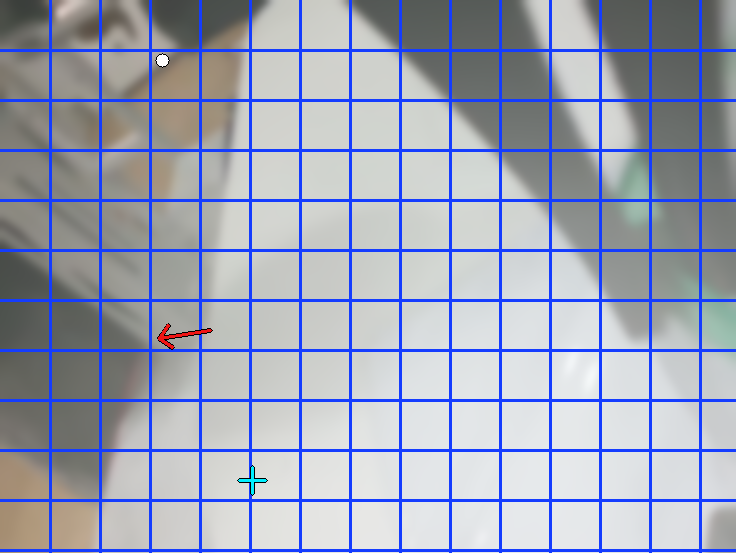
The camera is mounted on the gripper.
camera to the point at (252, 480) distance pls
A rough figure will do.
roughly 17 in
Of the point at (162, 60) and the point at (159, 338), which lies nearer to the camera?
the point at (159, 338)
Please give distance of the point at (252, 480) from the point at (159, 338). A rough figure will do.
roughly 30 in
